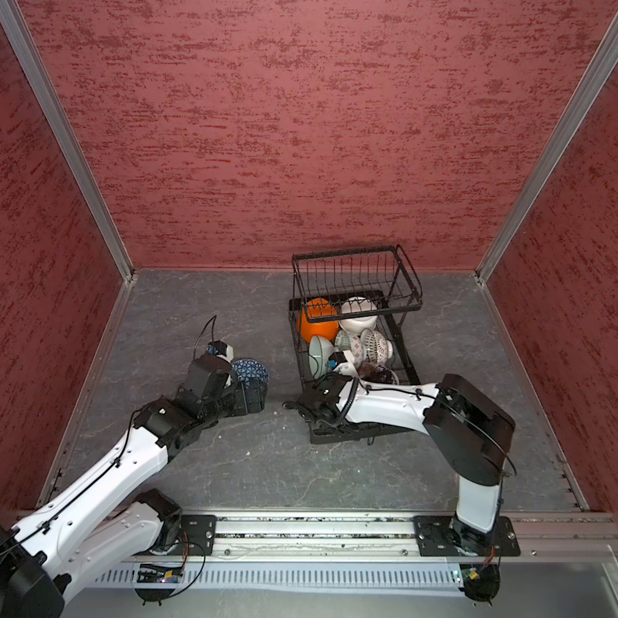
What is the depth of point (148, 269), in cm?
124.5
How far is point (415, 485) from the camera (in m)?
0.820
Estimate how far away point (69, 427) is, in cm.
95.0
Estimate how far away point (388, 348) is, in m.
0.950
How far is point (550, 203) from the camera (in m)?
0.975
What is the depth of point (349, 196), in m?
1.048
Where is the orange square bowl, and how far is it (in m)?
(329, 331), 1.012 m
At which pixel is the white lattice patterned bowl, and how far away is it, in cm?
(376, 349), 92.2 cm
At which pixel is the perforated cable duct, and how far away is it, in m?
(440, 574), 0.718 m
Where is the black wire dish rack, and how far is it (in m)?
(329, 288), 0.927 m
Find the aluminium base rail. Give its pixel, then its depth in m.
(239, 535), 0.764 m
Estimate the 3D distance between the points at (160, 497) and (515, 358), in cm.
100.7
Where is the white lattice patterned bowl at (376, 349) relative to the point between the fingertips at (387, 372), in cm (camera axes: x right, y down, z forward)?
-0.8, -4.3, 6.9
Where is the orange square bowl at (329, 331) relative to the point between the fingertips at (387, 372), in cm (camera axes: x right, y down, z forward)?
-11.4, -8.3, 15.9
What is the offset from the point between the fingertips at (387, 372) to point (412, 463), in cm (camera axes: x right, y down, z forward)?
5.7, 20.8, -0.2
